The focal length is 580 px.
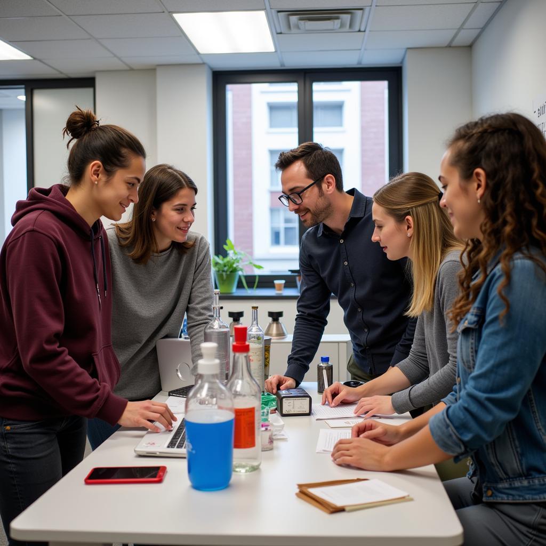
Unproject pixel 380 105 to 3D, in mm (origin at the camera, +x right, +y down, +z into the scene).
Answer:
(1632, -2535, 8703)

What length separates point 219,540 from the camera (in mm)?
924

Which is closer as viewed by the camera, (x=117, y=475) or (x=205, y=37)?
(x=117, y=475)

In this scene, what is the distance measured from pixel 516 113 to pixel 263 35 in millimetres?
3161

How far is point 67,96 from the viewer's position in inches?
195

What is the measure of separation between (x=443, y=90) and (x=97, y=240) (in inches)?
135

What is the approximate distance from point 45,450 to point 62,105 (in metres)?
4.21

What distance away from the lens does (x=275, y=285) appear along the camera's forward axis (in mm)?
4598

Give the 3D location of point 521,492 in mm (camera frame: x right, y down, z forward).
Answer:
(465, 410, 1076)

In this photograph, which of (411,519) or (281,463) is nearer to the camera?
(411,519)

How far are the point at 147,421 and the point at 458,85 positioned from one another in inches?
149

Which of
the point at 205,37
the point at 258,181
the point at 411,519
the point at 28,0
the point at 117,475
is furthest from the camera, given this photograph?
the point at 258,181

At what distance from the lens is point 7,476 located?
1.35 metres

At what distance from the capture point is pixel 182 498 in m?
1.06

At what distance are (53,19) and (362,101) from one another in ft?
18.6

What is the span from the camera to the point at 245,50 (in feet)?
13.9

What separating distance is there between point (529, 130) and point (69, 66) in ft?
14.1

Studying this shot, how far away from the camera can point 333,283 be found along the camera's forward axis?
225cm

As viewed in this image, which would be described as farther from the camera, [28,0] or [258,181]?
[258,181]

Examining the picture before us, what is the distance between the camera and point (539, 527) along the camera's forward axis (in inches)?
41.4

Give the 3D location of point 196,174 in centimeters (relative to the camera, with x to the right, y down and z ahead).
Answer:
(-61, -78, 457)

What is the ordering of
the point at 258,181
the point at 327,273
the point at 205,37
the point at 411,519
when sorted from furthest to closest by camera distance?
the point at 258,181 → the point at 205,37 → the point at 327,273 → the point at 411,519

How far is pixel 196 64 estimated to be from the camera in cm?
453
